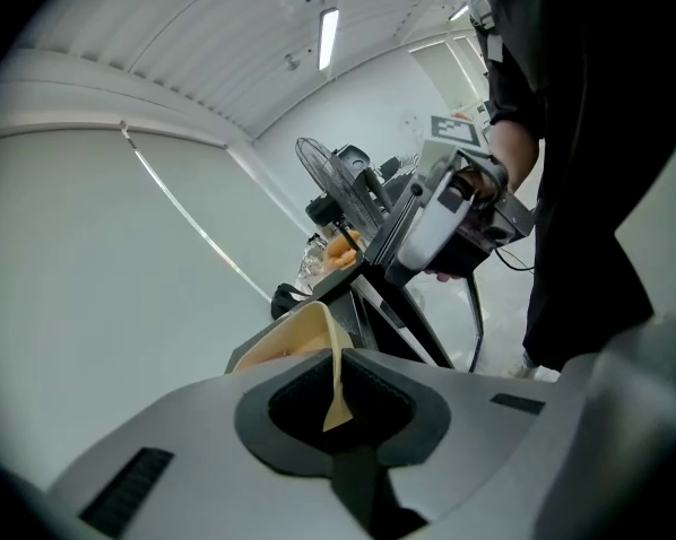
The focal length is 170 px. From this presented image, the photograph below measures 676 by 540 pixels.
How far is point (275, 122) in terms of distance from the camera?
2514 mm

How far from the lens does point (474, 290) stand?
0.647 metres

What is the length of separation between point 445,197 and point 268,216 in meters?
2.154

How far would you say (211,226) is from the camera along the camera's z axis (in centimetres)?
99.7

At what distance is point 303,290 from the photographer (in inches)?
62.39

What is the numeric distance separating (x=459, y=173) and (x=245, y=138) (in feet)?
11.771

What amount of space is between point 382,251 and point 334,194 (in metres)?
0.791

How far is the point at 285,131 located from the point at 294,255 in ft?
8.626

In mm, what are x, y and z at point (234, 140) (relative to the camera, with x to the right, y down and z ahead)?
(-1510, -1889, 1880)

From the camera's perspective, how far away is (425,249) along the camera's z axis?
123 mm

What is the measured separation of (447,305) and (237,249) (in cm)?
164.6

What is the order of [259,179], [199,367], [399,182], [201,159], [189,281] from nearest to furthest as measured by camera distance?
1. [199,367]
2. [189,281]
3. [201,159]
4. [259,179]
5. [399,182]

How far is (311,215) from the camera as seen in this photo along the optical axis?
37.04 inches

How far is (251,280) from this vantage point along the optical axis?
3.596ft

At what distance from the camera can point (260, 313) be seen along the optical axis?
1.005 meters

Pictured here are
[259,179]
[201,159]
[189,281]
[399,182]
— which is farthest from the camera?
[399,182]

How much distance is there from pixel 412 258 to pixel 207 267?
104.1 cm

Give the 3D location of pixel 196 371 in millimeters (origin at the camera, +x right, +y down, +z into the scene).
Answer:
(-537, 389, 478)

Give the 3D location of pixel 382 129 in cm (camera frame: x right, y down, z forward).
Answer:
(91.5, -285.9, 279.7)

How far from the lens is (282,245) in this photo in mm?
1831

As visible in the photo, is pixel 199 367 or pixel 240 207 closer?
pixel 199 367

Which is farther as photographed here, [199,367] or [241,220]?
[241,220]

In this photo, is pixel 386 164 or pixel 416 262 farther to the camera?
pixel 386 164
